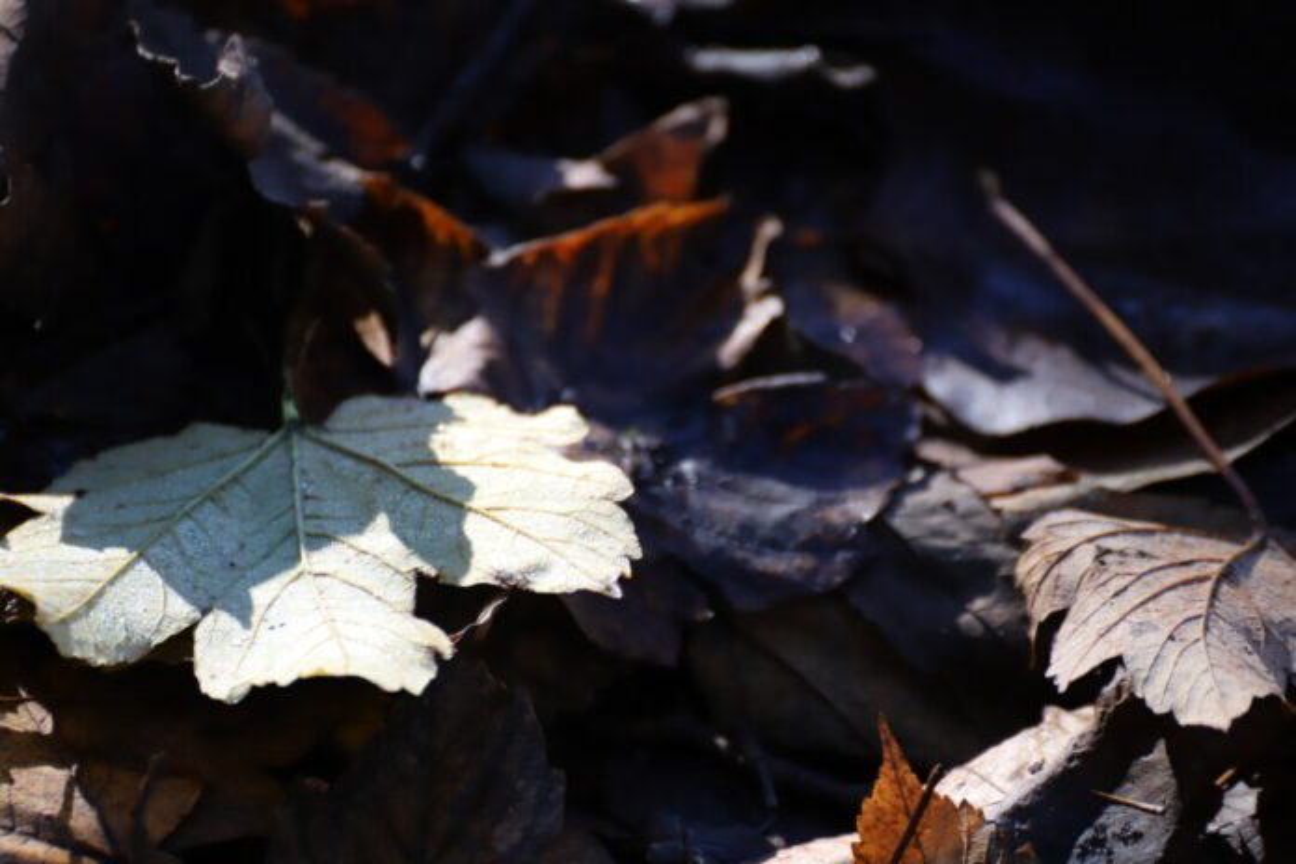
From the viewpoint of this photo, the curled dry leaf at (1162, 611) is 9 inches away.
